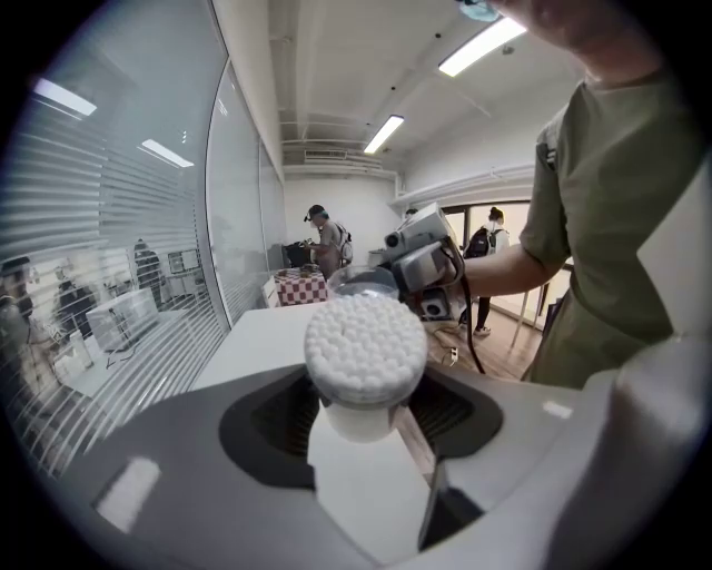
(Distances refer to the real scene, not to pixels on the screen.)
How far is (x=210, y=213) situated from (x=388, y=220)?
4.219m

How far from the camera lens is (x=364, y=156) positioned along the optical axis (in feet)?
11.017

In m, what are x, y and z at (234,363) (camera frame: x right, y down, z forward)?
(-0.460, 0.301, 0.507)

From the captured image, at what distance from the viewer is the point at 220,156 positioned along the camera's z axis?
647 millimetres

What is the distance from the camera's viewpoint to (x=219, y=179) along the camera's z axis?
0.680 m

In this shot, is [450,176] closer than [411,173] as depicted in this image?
Yes

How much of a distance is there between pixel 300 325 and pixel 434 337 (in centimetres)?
160.0

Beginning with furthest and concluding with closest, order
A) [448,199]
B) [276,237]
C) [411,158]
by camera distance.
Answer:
[411,158], [448,199], [276,237]

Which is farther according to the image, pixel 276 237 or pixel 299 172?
pixel 299 172

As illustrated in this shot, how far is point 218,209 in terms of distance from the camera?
0.700 metres

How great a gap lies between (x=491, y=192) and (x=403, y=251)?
10.371 ft

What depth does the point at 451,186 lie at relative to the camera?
2351 mm

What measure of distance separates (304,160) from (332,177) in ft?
2.526

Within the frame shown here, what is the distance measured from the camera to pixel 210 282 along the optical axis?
64.4 centimetres

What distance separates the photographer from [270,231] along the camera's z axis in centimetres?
202.1

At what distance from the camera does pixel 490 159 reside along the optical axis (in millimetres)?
1719

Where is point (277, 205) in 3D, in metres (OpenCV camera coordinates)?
(-1.393, -1.357, 2.610)

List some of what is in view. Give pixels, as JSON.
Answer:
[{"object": "clear lid", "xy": [362, 286]}]
